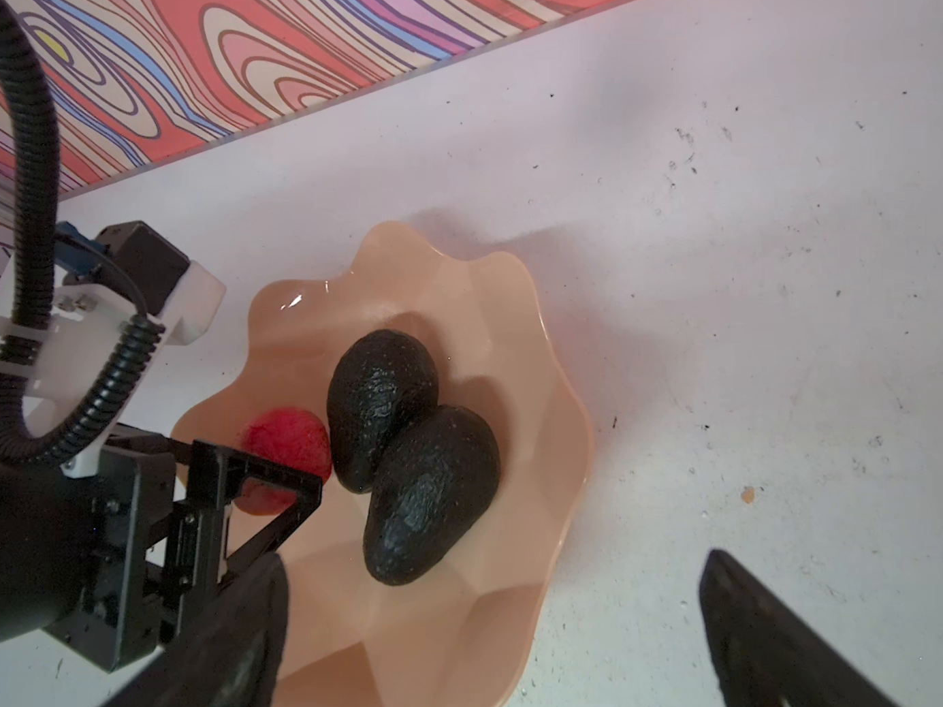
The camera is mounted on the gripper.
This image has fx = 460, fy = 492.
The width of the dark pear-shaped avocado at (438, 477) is 5 centimeters.
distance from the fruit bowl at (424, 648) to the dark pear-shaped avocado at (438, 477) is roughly 8 centimeters
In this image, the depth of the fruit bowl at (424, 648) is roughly 22 centimeters.
